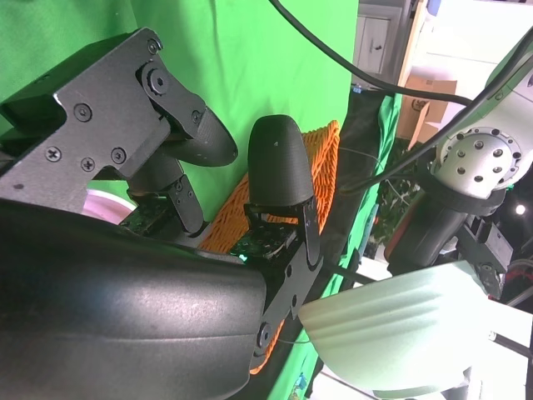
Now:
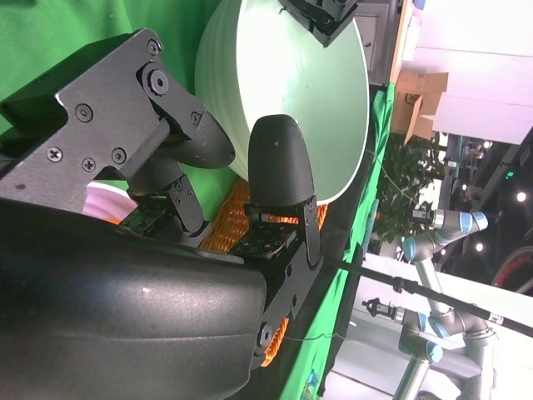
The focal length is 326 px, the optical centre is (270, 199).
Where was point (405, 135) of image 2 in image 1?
[409, 141]
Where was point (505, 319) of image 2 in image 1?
[497, 335]
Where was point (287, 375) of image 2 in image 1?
[276, 377]
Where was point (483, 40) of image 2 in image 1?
[494, 50]
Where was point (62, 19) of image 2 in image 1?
[63, 15]
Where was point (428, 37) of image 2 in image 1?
[439, 43]
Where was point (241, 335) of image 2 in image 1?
on the gripper
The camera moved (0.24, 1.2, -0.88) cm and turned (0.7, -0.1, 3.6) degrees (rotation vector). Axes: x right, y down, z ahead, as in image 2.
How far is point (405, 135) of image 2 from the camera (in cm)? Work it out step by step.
Match in image 1: (409, 141)
Lens distortion: small
Corrected for the turn = (409, 141) rotated by (-0.7, 0.1, -3.6) degrees = (406, 136)
Shift in x = 406 - 405 = 1 px, too small to triangulate
Depth ≈ 249.7 cm
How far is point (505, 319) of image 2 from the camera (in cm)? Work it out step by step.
Match in image 1: (497, 335)
Lens distortion: small
Corrected for the turn = (497, 335) rotated by (-0.7, 0.1, -3.6) degrees = (507, 325)
Shift in y = 325 - 319 = 6 px, too small to triangulate
Depth ≈ 79.5 cm
